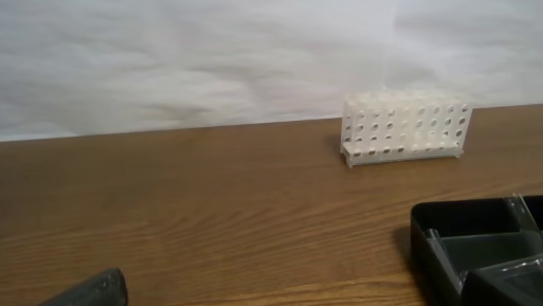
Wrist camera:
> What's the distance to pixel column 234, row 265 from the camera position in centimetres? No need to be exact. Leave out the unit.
33
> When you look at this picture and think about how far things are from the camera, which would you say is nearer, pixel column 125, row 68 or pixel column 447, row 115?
pixel column 447, row 115
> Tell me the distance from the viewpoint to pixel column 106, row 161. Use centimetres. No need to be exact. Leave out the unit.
53
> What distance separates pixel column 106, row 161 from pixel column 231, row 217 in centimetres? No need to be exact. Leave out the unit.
25
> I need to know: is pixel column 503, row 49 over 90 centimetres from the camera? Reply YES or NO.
NO
